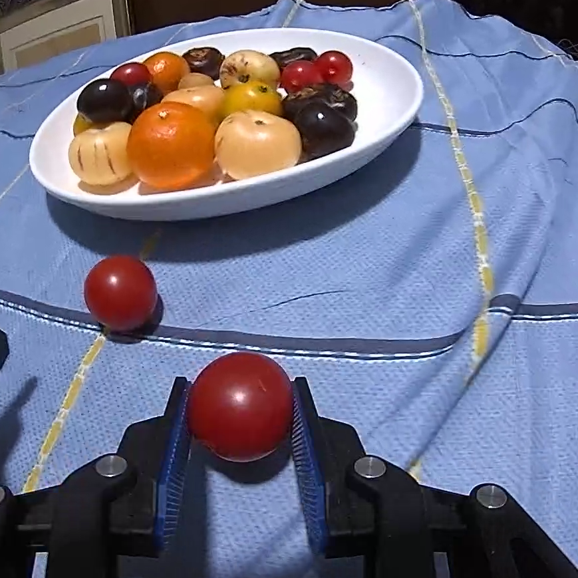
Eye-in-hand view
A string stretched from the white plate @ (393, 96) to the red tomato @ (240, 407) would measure 217 mm.
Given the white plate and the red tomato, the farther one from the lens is the white plate.
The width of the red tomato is 29 mm.
